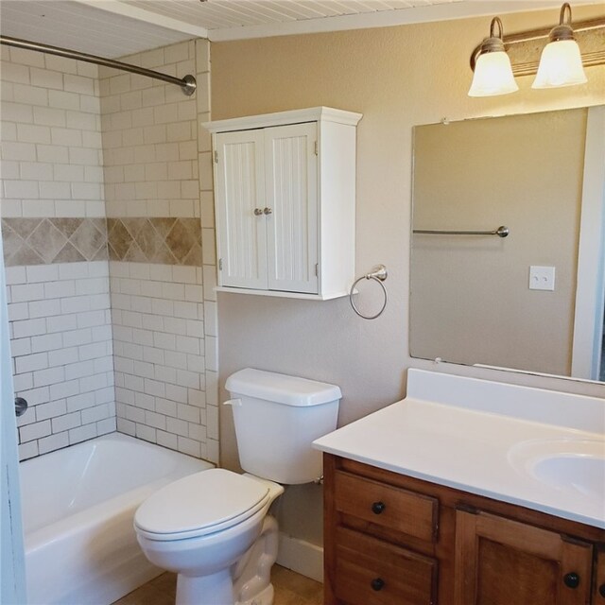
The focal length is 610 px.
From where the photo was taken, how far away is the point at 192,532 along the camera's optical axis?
1963 millimetres

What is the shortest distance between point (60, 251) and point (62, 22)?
1.05m

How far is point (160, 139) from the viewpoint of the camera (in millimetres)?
2779

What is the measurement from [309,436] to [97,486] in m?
1.27

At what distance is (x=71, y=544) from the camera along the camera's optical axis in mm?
2232

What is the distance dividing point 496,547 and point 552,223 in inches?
37.6

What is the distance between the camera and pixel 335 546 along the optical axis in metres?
1.84

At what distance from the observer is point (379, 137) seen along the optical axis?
7.03ft

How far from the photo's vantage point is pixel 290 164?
2145 millimetres

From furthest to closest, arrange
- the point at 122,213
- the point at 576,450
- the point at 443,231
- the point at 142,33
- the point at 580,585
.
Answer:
the point at 122,213
the point at 142,33
the point at 443,231
the point at 576,450
the point at 580,585

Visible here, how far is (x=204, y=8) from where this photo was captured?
2195mm

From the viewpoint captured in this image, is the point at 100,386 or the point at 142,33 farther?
the point at 100,386

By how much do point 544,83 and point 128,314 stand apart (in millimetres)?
2177

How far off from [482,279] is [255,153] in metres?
0.93

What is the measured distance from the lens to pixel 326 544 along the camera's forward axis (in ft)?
6.11

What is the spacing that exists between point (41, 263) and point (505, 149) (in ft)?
6.93

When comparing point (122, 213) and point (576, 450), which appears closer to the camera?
point (576, 450)

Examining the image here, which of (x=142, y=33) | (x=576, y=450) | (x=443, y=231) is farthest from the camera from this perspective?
(x=142, y=33)

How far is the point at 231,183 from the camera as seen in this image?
2.32 m

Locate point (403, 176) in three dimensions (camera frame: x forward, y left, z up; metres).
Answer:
(2.11, -0.35, 0.44)

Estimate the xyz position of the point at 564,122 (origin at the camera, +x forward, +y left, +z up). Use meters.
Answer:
(1.78, -0.77, 0.53)

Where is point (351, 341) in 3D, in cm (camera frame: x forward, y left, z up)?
(231, -19, -15)
